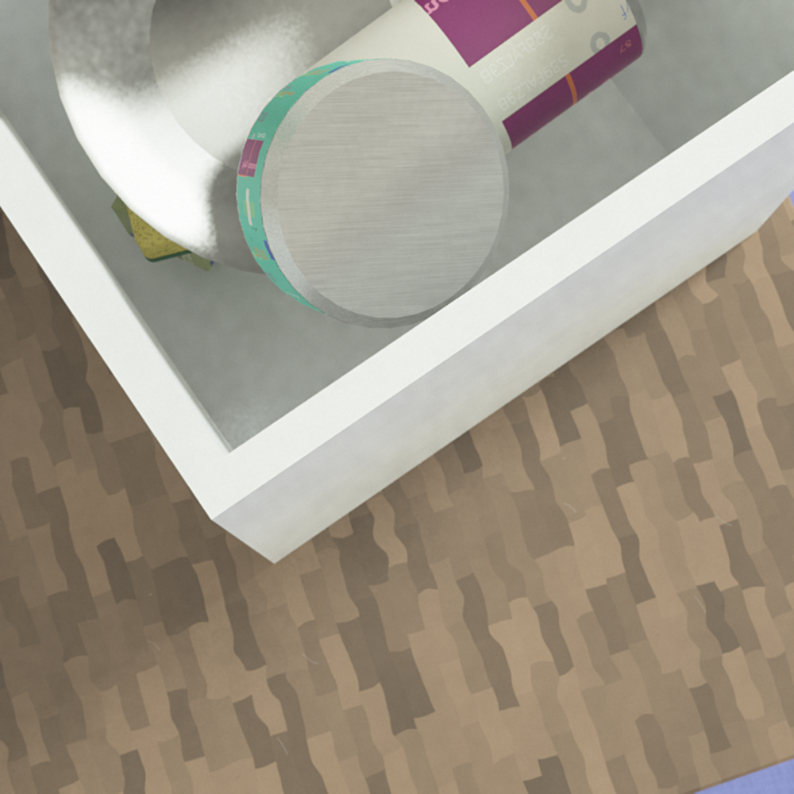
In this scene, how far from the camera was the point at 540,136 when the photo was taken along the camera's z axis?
639 millimetres

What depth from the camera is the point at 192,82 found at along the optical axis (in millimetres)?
532

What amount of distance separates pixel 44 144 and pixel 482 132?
0.861ft

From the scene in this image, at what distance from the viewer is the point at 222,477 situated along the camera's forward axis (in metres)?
0.39

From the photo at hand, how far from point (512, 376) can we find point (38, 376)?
0.709 ft

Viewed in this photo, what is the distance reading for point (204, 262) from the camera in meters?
0.61

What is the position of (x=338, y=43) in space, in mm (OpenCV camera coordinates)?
(-23, -137, 551)

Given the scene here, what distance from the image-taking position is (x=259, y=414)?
617 millimetres

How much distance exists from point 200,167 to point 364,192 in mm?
110

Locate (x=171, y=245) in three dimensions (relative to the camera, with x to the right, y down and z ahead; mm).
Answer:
(-90, -60, 564)

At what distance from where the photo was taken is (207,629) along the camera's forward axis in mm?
604

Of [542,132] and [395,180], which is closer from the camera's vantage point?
[395,180]

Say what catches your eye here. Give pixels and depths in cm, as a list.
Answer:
- can [373, 190]: 44.4 cm

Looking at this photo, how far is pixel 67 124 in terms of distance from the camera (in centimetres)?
63.9

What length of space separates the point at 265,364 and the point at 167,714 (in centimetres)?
15.5

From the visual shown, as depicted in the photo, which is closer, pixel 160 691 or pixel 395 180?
pixel 395 180

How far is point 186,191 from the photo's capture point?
52.3cm

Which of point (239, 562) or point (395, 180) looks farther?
point (239, 562)
